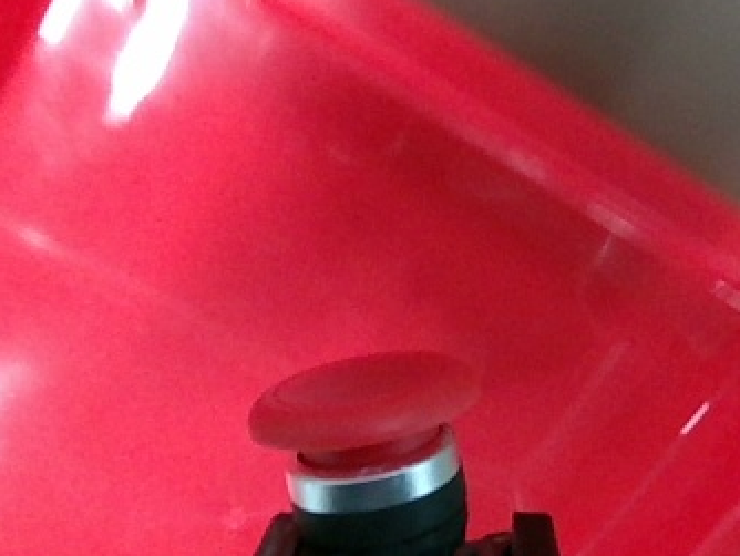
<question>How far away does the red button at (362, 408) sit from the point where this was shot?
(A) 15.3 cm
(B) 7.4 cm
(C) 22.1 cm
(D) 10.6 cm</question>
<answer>A</answer>
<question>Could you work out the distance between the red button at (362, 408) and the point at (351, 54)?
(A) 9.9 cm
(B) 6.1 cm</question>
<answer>A</answer>
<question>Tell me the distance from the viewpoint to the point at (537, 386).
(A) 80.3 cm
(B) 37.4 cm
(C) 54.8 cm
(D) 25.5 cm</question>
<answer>D</answer>
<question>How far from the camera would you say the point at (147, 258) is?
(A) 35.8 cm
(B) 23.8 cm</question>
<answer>B</answer>
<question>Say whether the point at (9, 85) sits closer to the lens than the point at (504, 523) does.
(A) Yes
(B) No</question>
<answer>A</answer>
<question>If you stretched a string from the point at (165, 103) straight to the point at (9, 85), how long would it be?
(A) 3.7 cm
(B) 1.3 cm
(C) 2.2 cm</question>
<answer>A</answer>
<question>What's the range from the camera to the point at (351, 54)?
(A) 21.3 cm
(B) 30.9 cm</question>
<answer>A</answer>
